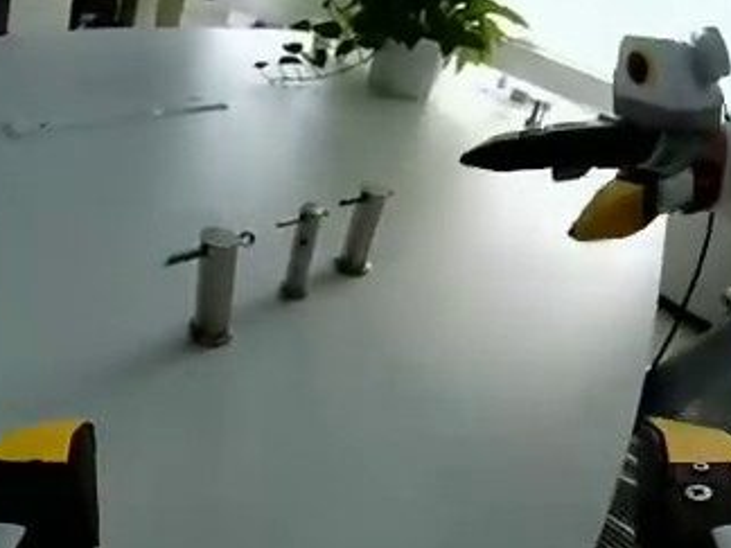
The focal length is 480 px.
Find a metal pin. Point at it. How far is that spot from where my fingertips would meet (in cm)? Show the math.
Where the fingertips would meet: at (370, 445), depth: about 11.6 cm
Metal pin: at (368, 201), depth: about 32.7 cm
Forward = object depth - fingertip depth = 32.7 - 11.6 = 21.1 cm
Right of the fingertips: about 0.4 cm
Down from the fingertips: about -7.2 cm
Straight-line distance = sqrt(forward^2 + right^2 + down^2) = sqrt(21.1^2 + 0.4^2 + (-7.2)^2) = 22.3 cm
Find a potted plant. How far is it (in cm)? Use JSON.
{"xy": [420, 7], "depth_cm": 81.1}
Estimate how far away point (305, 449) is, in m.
0.206
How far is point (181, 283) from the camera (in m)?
0.288
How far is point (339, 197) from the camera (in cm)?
45.4
